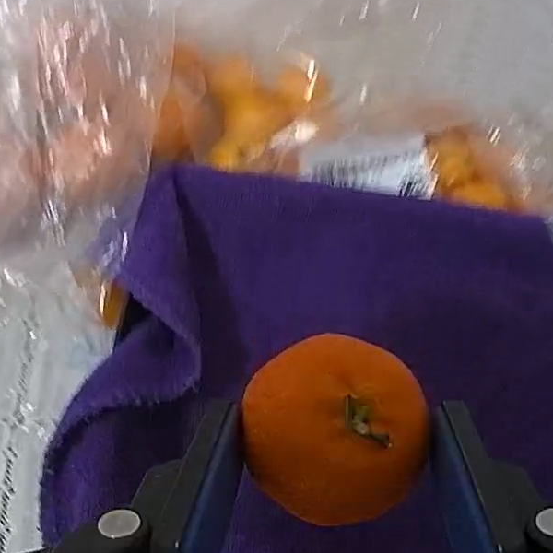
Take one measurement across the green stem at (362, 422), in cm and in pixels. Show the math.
Real size ~ 1.1 cm
Opposite edges: (345, 397), (377, 445)
Apparent size = sqrt((377 - 345)**2 + (445 - 397)**2) = 58 px
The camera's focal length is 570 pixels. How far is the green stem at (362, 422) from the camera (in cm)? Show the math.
Distance = focal length * real size / apparent size = 570 * 1.1 / 58 = 10.8 cm
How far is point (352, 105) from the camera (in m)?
0.238
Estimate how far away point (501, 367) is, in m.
0.229
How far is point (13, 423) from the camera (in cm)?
17.2
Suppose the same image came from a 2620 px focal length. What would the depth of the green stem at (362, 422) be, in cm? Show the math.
Distance = focal length * real size / apparent size = 2620 * 1.1 / 58 = 49.7 cm
